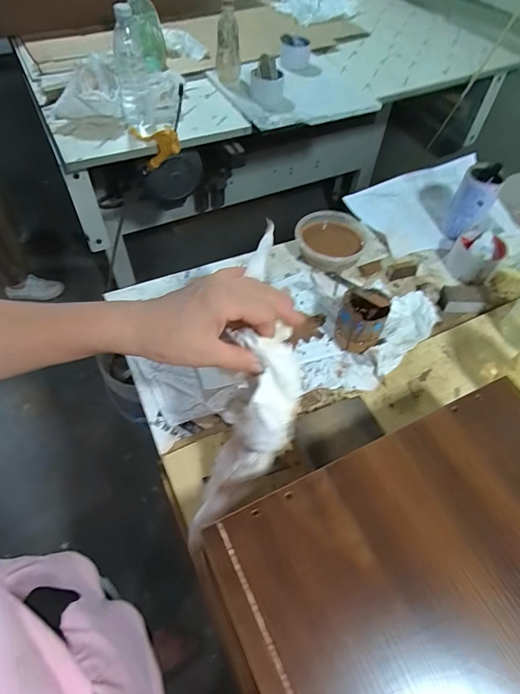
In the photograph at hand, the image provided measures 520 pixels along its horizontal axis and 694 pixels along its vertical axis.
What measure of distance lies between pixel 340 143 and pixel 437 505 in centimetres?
163.7

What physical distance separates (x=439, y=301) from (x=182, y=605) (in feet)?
3.489

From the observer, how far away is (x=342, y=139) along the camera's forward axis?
1.663m

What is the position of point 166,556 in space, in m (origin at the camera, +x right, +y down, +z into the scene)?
(-0.278, 0.621, 1.218)

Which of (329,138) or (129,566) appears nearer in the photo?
(129,566)

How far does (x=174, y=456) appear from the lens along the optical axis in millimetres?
490

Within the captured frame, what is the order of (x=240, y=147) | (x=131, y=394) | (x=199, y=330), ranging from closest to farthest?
(x=199, y=330)
(x=240, y=147)
(x=131, y=394)

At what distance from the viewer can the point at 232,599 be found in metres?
0.306

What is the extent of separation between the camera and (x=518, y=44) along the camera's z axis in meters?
1.188

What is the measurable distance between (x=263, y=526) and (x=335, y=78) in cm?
118.7

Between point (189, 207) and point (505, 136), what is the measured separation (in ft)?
3.685

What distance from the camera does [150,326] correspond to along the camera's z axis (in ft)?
1.037

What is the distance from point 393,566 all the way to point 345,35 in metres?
1.564

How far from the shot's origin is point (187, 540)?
0.430m

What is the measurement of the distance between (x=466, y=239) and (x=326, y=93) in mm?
583

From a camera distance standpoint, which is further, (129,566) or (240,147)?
(129,566)

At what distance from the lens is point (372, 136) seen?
1687 millimetres

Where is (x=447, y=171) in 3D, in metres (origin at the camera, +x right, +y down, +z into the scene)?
(0.393, -0.368, 0.859)

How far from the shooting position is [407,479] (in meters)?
0.366

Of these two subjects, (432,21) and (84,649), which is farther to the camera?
(432,21)

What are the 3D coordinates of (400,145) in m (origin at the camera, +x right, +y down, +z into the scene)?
(0.592, -0.848, 1.727)

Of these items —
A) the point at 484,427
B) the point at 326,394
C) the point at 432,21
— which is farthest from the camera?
the point at 432,21

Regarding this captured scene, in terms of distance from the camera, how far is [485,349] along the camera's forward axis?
60.6cm
